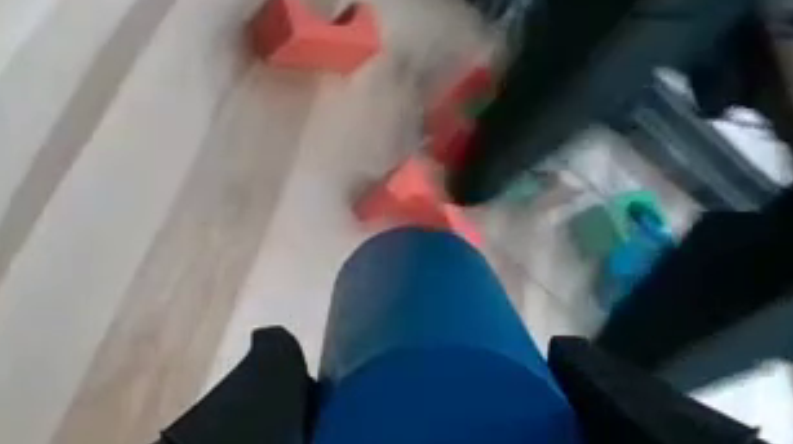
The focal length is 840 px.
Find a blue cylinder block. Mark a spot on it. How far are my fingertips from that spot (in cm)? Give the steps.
Where the fingertips would meet: pixel (434, 369), depth ≈ 10.9 cm
Blue cylinder block: pixel (437, 414), depth ≈ 8.7 cm
Forward = object depth - fingertip depth = 8.7 - 10.9 = -2.2 cm
Right of the fingertips ≈ -0.2 cm
Down from the fingertips ≈ 0.1 cm
Straight-line distance = √(forward² + right² + down²) = √((-2.2)² + (-0.2)² + 0.1²) = 2.2 cm
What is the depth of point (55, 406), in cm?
30.1
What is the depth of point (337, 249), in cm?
41.3
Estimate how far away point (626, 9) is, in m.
0.123
